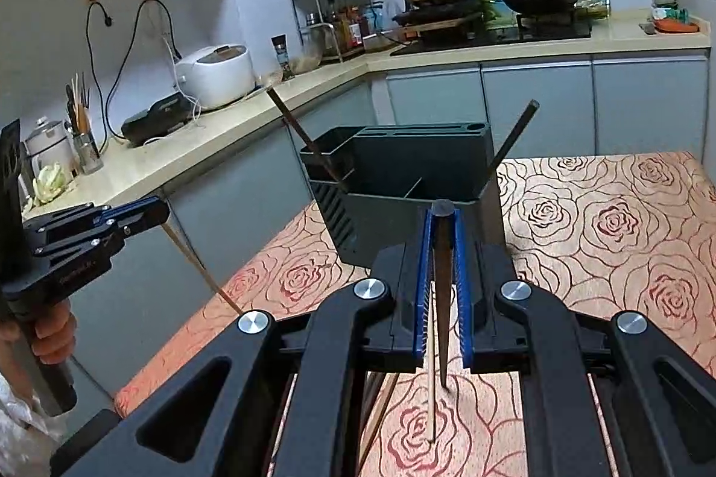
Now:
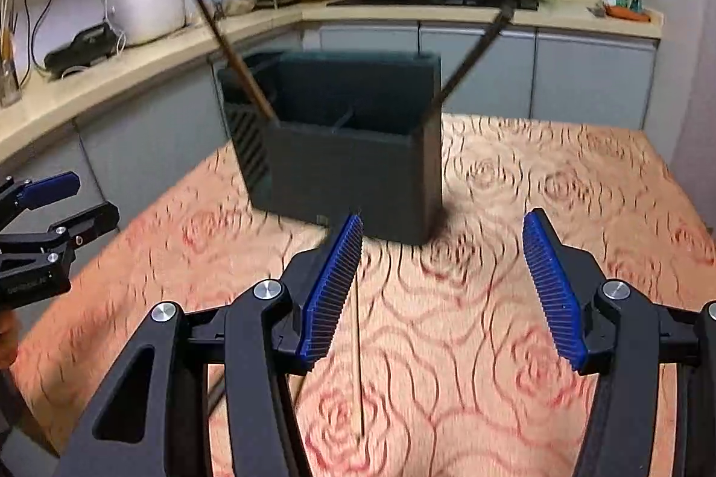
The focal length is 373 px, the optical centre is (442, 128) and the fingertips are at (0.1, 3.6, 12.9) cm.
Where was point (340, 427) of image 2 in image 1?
[416, 435]
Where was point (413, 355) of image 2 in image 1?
[478, 377]
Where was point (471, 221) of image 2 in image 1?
[531, 259]
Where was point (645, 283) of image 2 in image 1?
[682, 307]
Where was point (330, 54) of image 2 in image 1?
[397, 130]
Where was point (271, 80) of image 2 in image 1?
[347, 155]
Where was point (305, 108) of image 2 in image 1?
[380, 180]
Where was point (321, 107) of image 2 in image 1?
[393, 178]
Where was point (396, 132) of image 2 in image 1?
[457, 198]
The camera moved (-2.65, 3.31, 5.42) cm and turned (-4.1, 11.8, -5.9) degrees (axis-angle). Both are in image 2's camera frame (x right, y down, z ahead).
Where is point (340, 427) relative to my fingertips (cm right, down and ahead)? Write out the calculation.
In image 1: (416, 435)
Lens distortion: too large to triangulate
Depth by eye ≈ 17.0 cm
Right of the camera ≈ -6.4 cm
Down from the camera ≈ 18.7 cm
Offset = (right, down, depth) - fingertips = (-6.4, 18.7, 17.0) - (0.1, 3.6, 12.9) = (-6.5, 15.1, 4.1) cm
Would the fingertips close on that exact spot? no
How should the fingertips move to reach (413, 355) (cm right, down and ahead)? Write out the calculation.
In image 1: (478, 377)
Lens distortion: too large to triangulate
Depth by eye ≈ 22.7 cm
Right of the camera ≈ -2.1 cm
Down from the camera ≈ 16.0 cm
Offset = (right, down, depth) - fingertips = (-2.1, 16.0, 22.7) - (0.1, 3.6, 12.9) = (-2.2, 12.4, 9.8) cm
Would the fingertips close on that exact spot? no
